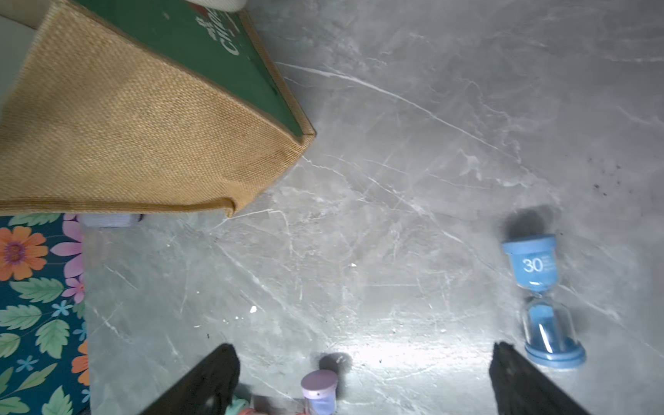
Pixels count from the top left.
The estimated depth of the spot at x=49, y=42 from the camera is 0.163 meters.
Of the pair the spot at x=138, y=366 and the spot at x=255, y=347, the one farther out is the spot at x=138, y=366.
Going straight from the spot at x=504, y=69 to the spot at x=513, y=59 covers 0.012 meters.
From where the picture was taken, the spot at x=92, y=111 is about 0.207 meters away.
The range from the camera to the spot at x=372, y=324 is 0.309 meters.
